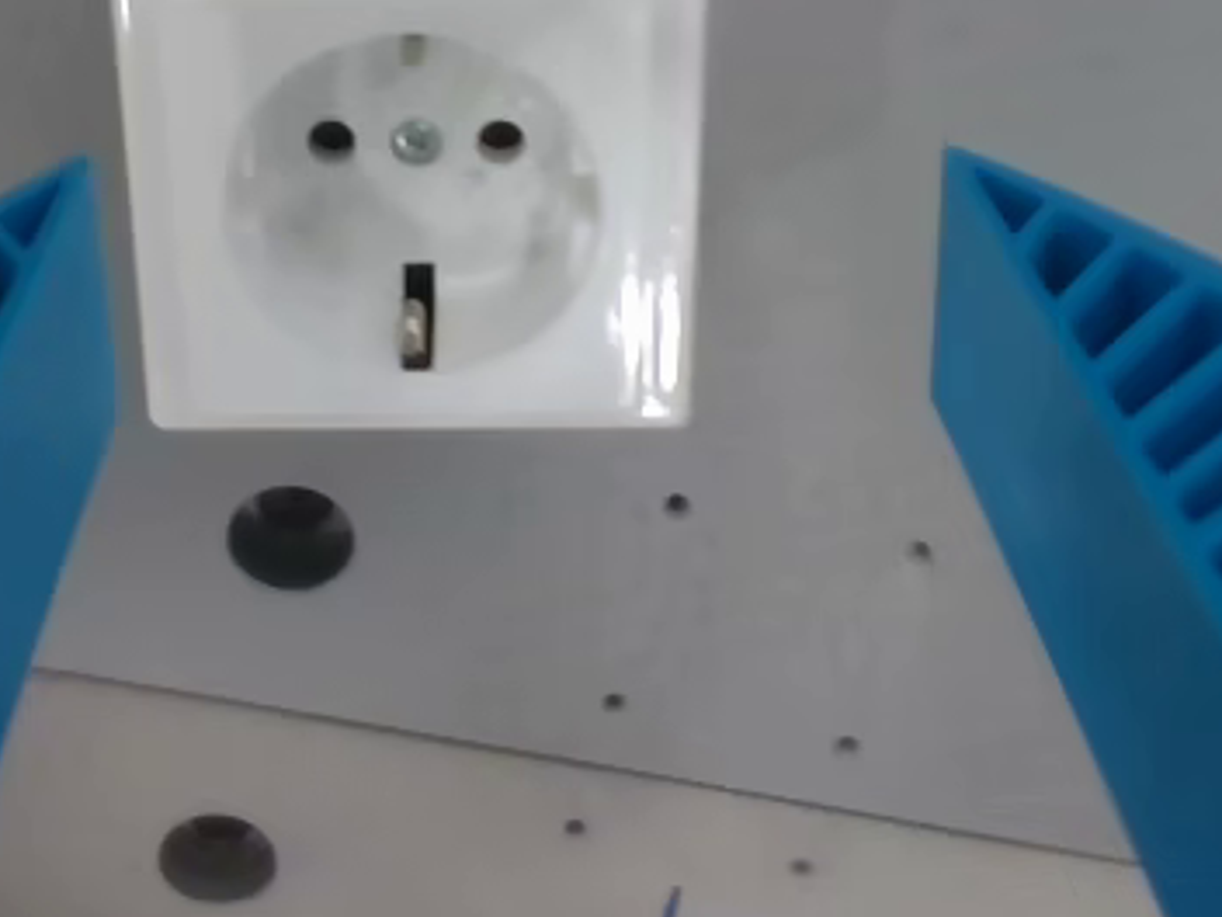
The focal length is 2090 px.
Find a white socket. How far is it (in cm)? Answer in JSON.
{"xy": [407, 12], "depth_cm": 21.3}
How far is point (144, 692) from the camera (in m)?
0.312
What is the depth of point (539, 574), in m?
0.303
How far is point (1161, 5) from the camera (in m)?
0.265
